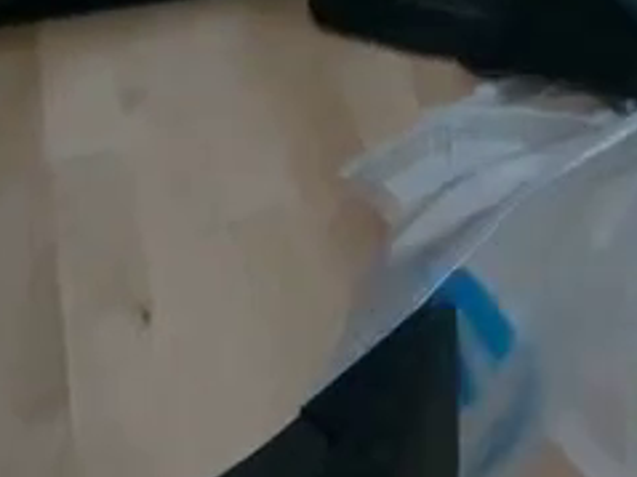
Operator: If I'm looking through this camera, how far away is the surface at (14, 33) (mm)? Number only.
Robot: 578
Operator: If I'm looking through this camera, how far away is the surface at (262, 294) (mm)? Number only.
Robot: 453
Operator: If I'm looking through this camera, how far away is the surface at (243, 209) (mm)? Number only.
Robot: 485
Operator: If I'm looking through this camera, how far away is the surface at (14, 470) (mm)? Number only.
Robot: 406
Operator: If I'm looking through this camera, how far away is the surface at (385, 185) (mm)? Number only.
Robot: 489
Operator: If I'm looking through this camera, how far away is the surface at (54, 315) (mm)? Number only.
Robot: 453
